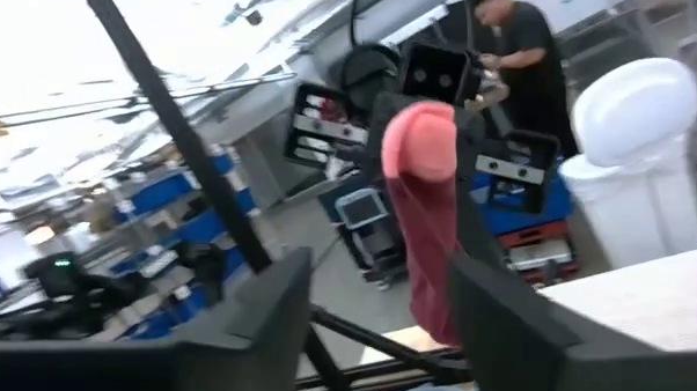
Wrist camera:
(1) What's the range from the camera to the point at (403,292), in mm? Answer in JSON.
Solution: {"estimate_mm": 2665}
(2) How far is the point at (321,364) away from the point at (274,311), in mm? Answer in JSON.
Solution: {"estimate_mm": 723}
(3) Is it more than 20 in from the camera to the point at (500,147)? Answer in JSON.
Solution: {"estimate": false}
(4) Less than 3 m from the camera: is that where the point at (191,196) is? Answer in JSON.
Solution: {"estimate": false}
